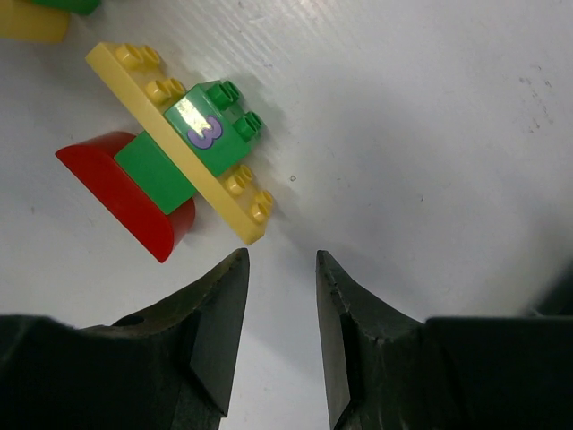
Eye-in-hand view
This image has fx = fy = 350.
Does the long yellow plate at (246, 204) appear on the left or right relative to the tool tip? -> Left.
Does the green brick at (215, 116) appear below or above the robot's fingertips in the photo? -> Above.
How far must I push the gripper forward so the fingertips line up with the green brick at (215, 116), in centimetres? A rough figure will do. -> Around 3 centimetres.
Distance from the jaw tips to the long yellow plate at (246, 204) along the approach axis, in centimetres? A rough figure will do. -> Around 2 centimetres.
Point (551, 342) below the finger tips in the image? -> Yes.
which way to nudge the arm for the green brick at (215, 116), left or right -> Left.
